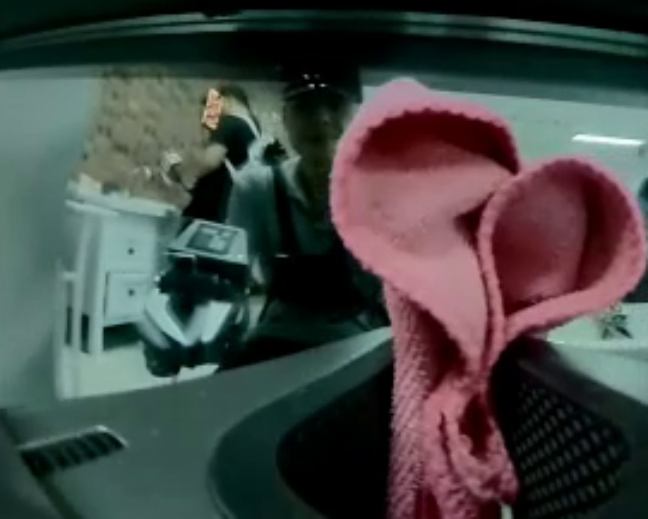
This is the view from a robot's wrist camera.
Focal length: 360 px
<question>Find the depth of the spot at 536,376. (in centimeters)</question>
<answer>About 8 centimeters.</answer>
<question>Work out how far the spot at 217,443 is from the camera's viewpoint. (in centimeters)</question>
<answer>6 centimeters, roughly.</answer>
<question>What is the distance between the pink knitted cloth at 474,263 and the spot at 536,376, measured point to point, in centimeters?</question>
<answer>3 centimeters or so.</answer>
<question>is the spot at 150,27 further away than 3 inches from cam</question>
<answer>yes</answer>
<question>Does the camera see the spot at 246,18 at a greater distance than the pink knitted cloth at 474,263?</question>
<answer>yes</answer>
